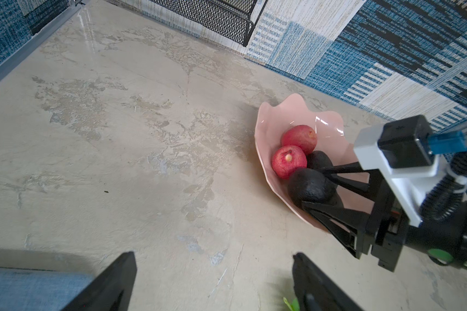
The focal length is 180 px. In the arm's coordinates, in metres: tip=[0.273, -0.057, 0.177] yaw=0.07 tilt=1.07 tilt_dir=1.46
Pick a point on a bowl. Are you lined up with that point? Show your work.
Bowl: pixel (291, 113)
Going straight down, the gripper lands at: (170, 277)
Offset right in the image ≈ 0.206 m
Offset up in the image ≈ 0.264 m
Image right, in the arm's axes = (cos(yaw), sin(yaw)) = (cos(0.07), sin(0.07)) = (0.998, 0.070)
Image up, in the arm's axes = (-sin(yaw), cos(yaw)) = (-0.070, 0.998)
Move = offset right × image right + offset up × image up = 0.206 × (0.998, 0.070) + 0.264 × (-0.070, 0.998) = (0.187, 0.278) m
Goal = tip + move = (0.273, -0.057) + (0.187, 0.278) = (0.460, 0.221) m
Distance to move = √(0.187² + 0.278²) = 0.335 m
Lined up (within 0.02 m)? 0.335 ≥ 0.02, so no
